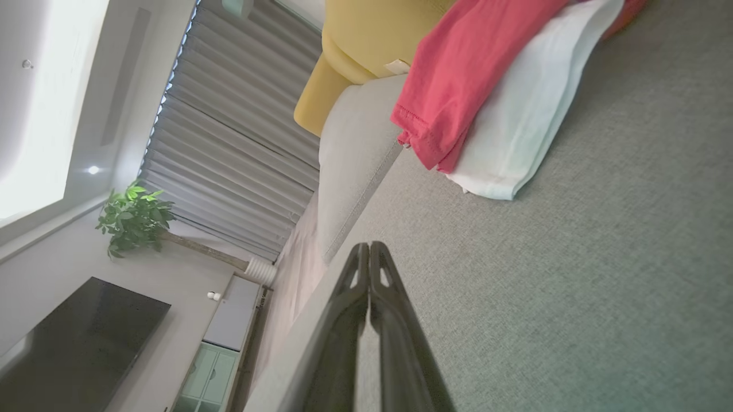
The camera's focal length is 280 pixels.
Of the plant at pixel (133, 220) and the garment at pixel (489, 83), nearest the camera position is the garment.
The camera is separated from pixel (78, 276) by 2.39 m.
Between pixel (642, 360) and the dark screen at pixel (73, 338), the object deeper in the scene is the dark screen at pixel (73, 338).
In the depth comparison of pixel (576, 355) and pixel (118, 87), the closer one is pixel (576, 355).
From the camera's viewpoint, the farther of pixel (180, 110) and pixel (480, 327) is pixel (180, 110).
